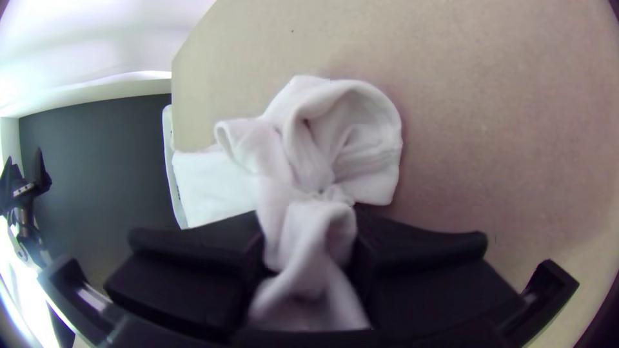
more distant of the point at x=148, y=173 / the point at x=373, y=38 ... The point at x=148, y=173.
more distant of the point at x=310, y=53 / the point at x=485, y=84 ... The point at x=310, y=53.
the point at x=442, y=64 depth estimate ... 75 mm.
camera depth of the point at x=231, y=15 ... 206 mm.
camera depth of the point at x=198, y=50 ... 306 mm.
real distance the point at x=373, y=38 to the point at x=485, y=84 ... 58 mm.
